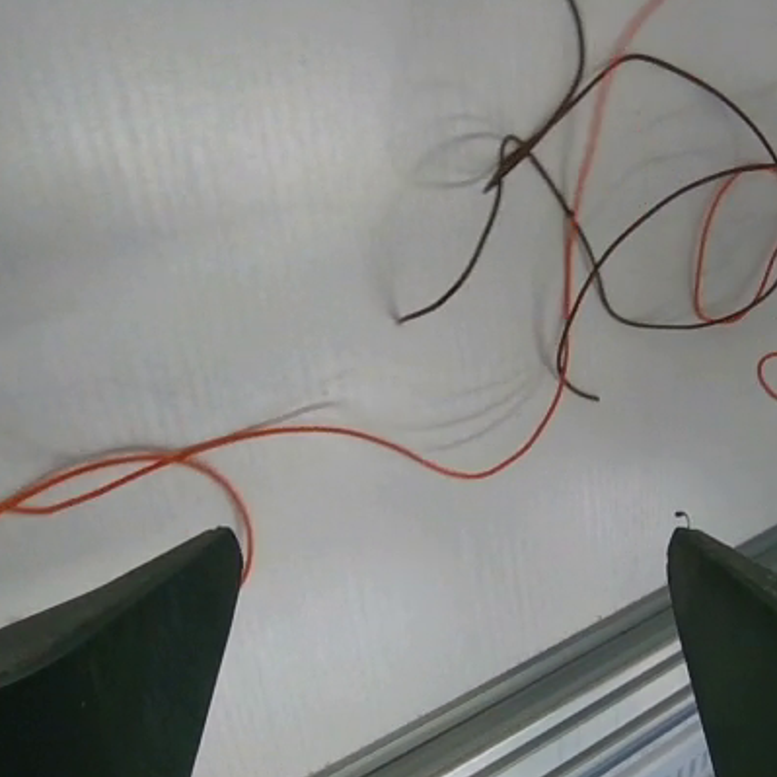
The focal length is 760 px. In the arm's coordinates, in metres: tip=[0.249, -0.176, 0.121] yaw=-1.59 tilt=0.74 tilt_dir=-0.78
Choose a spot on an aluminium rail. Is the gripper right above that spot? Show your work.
Aluminium rail: pixel (610, 684)
Spot straight below the gripper: (236, 406)
Offset right in the image: about 0.186 m
Offset up in the image: about -0.185 m
Image right, in the arm's axes = (cos(yaw), sin(yaw)) = (cos(-1.59), sin(-1.59)) = (-0.019, -1.000)
Image up, in the arm's axes = (-sin(yaw), cos(yaw)) = (1.000, -0.019)
Move = offset right * image right + offset up * image up = 0.186 * (-0.019, -1.000) + (-0.185) * (1.000, -0.019) = (-0.189, -0.182) m
Target = tip + move = (0.249, -0.176) + (-0.189, -0.182) = (0.060, -0.358) m
Length of the move = sqrt((-0.189)^2 + (-0.182)^2) = 0.262 m
Lined up (within 0.02 m)? 0.262 >= 0.02, so no
